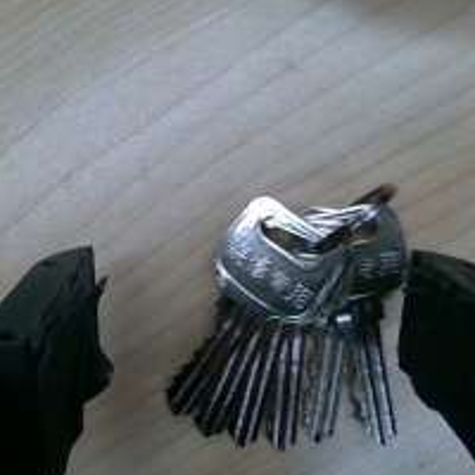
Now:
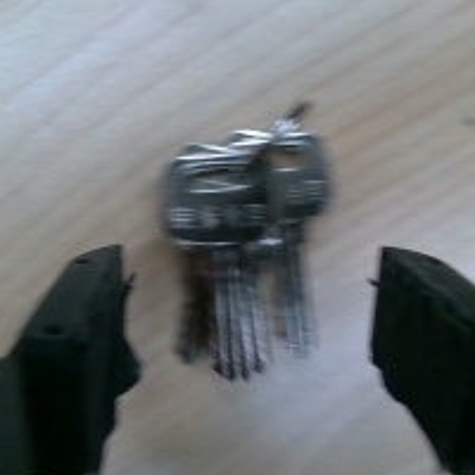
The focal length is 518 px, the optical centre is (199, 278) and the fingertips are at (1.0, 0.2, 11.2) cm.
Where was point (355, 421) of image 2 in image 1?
out of view
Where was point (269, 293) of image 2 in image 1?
[347, 373]
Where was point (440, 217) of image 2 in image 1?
out of view
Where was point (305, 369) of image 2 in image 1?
[386, 455]
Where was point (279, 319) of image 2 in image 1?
[356, 401]
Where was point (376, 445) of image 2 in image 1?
out of view
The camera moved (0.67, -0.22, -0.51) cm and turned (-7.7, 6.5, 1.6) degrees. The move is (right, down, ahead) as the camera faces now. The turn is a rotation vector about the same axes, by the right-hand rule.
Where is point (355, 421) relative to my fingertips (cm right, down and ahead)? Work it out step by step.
Same point in image 1: out of view, so can't triangulate
Estimated depth ≈ 13.2 cm
Right of the camera = (x - centre x) * depth / focal length = (355 - 199) * 13.2 / 518 = 4.0 cm
Down from the camera = (y - centre y) * depth / focal length = (421 - 278) * 13.2 / 518 = 3.6 cm
Offset = (right, down, depth) - fingertips = (4.0, 3.6, 13.2) - (1.0, 0.2, 11.2) = (3.0, 3.4, 2.0) cm
Is that point where the fingertips would close? no
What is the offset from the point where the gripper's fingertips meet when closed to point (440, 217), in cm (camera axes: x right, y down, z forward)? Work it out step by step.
Same point in image 1: out of view, so can't triangulate
Estimated depth ≈ 12.1 cm
Right of the camera = (x - centre x) * depth / focal length = (440 - 199) * 12.1 / 518 = 5.6 cm
Down from the camera = (y - centre y) * depth / focal length = (217 - 278) * 12.1 / 518 = -1.4 cm
Offset = (right, down, depth) - fingertips = (5.6, -1.4, 12.1) - (1.0, 0.2, 11.2) = (4.6, -1.6, 0.9) cm
Is that point where the fingertips would close? maybe
